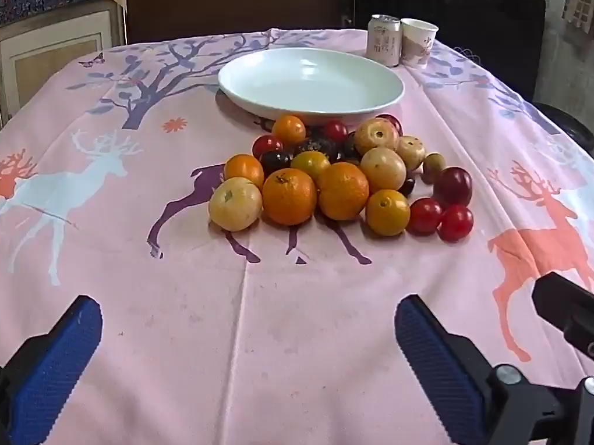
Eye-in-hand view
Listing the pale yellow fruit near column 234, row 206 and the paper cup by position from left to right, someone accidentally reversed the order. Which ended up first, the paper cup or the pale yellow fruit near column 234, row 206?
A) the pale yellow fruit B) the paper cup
B

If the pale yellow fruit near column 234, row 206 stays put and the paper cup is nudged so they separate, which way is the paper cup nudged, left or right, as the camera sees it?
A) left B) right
B

